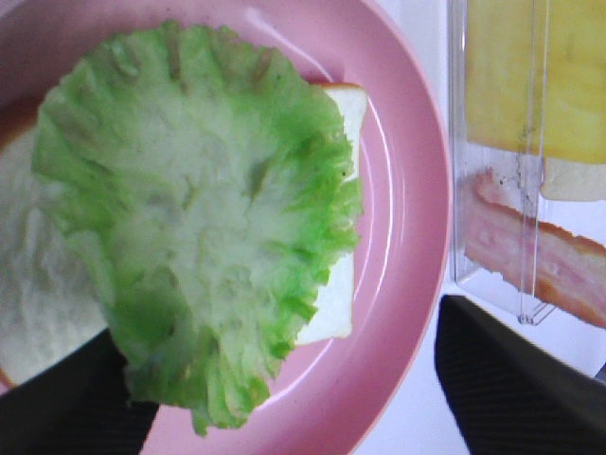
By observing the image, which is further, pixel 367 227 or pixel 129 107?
pixel 367 227

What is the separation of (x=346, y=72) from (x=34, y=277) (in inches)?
4.91

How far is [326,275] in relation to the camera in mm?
178

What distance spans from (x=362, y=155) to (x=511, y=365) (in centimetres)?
12.8

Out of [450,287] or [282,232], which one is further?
[450,287]

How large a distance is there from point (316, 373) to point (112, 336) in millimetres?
144

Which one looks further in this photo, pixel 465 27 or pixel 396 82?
pixel 465 27

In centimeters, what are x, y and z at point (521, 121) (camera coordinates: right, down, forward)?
(10.6, -4.1, 22.7)

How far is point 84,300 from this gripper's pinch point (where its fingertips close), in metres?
0.056

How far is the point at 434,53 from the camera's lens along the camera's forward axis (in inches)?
9.48

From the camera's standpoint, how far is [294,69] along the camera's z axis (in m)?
0.155

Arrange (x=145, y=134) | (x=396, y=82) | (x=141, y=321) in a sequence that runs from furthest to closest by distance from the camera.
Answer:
(x=396, y=82), (x=145, y=134), (x=141, y=321)

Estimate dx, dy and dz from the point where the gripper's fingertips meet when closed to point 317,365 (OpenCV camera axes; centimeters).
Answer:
(0.8, 4.3, 10.2)

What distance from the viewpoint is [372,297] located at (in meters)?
0.229

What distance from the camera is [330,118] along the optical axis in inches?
6.39

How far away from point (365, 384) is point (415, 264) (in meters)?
0.061

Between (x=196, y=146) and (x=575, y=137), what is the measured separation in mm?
171

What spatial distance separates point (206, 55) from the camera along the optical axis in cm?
13.2

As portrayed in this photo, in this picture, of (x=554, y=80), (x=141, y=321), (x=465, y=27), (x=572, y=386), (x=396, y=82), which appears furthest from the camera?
(x=465, y=27)

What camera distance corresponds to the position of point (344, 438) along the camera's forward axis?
0.209 meters

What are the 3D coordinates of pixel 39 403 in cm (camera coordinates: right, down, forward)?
(-4.1, 3.0, 7.3)

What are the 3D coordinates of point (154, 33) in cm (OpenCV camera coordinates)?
(-3.7, -4.4, 12.0)

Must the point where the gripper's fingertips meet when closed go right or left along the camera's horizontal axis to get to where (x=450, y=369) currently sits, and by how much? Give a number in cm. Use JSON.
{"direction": "right", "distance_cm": 3.5}

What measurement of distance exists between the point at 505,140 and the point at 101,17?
0.636 feet

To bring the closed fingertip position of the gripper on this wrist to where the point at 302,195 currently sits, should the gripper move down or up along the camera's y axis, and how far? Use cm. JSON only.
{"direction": "up", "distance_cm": 3.6}

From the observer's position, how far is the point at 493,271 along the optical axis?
0.268 m

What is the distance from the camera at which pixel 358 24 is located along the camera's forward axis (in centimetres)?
16.5
